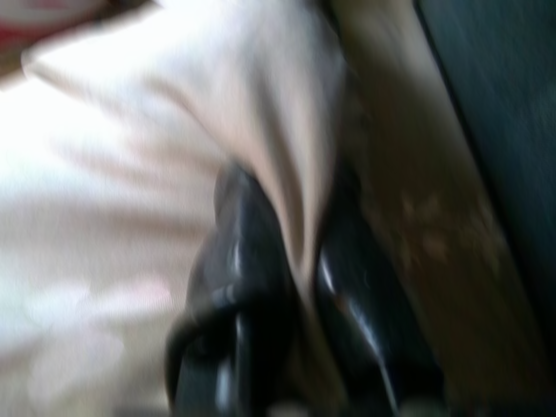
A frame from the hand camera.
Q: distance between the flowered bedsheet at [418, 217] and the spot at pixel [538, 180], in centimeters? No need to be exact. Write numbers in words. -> Twelve centimetres
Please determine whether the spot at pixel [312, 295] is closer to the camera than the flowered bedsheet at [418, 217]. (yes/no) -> Yes
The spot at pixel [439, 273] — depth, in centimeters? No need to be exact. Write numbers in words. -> Thirty centimetres
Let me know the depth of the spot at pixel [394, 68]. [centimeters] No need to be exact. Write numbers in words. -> Forty centimetres
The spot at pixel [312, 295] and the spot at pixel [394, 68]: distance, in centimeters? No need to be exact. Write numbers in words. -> Forty-one centimetres
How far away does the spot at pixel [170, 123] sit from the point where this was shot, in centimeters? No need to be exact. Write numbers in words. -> Eleven centimetres
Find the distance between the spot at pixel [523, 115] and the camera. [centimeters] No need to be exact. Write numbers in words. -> Twenty-two centimetres
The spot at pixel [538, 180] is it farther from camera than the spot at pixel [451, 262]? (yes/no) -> No
